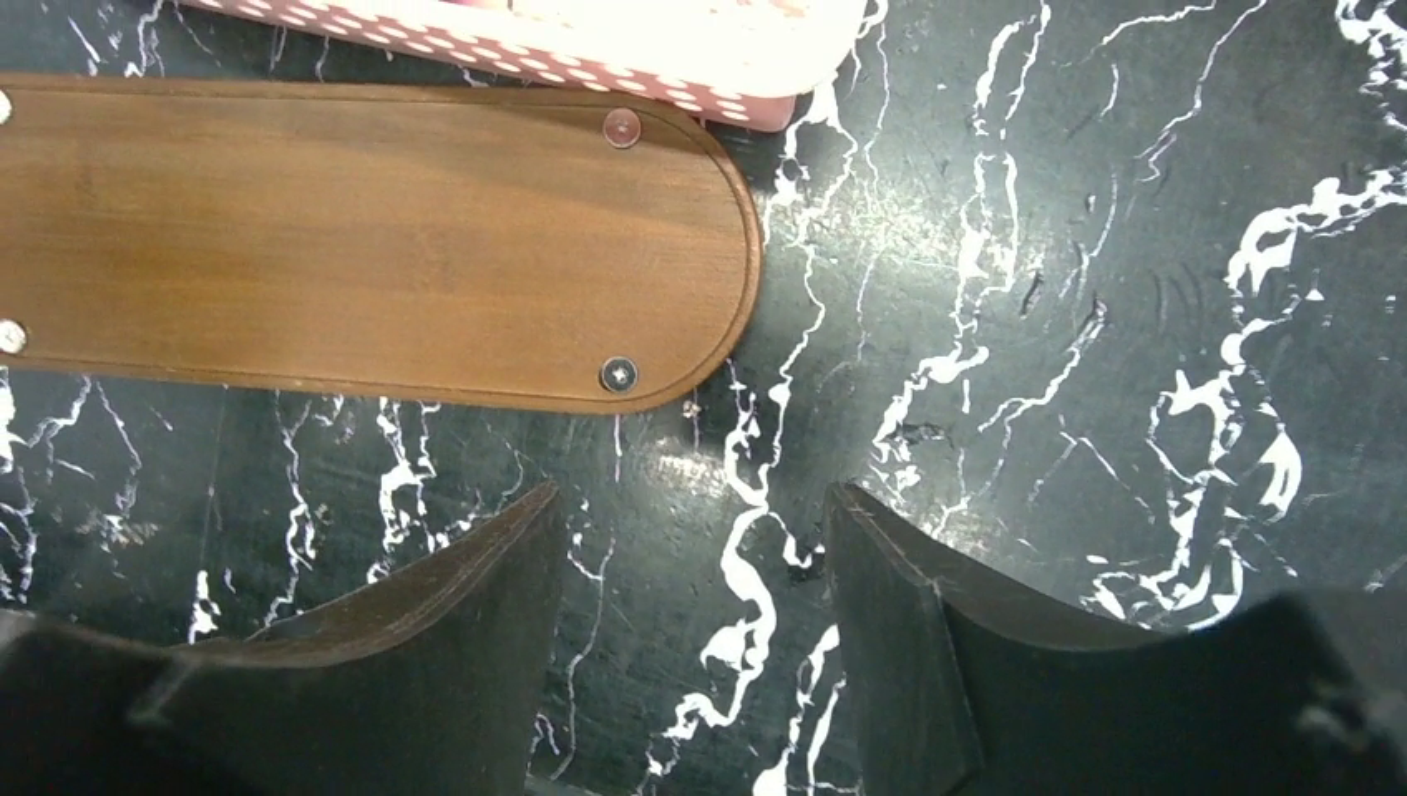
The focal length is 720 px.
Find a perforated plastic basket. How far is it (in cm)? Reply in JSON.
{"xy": [720, 57], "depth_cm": 15.9}
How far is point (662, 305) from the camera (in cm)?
22.7
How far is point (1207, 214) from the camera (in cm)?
23.0
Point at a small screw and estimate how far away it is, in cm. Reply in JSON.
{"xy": [618, 372], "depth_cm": 23.2}
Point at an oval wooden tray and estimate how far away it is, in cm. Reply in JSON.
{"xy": [402, 241], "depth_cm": 23.4}
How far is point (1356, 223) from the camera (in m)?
0.226
